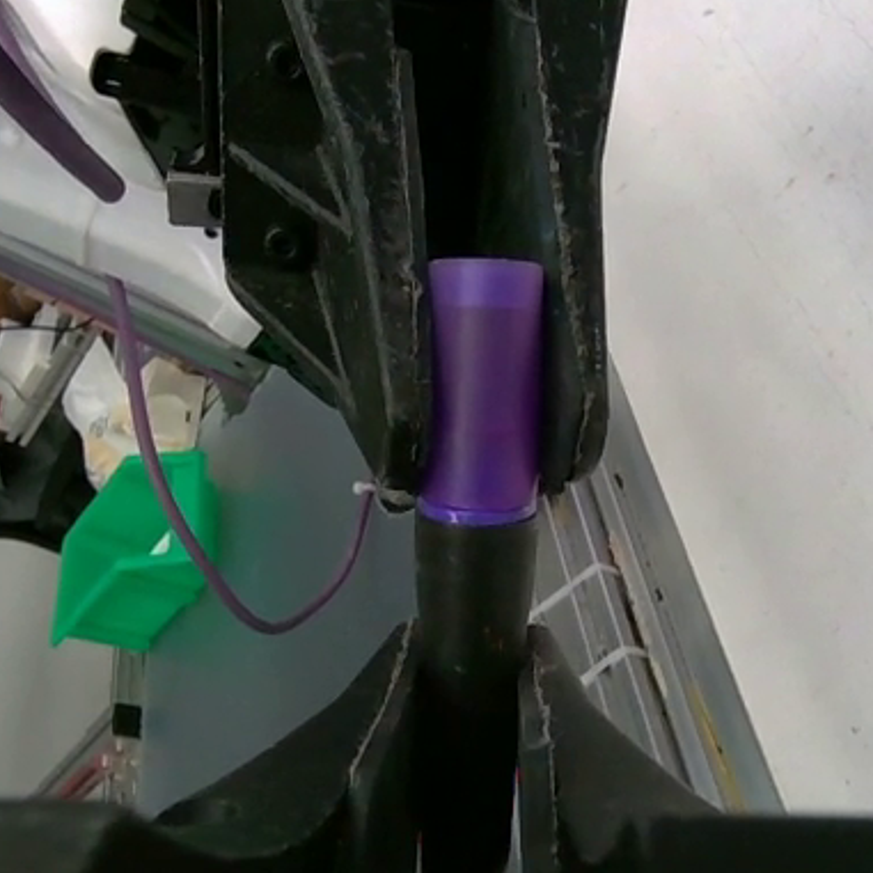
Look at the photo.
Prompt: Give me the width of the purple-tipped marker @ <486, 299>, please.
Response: Approximately 13 mm.

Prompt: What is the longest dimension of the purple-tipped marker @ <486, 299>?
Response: Approximately 33 mm.

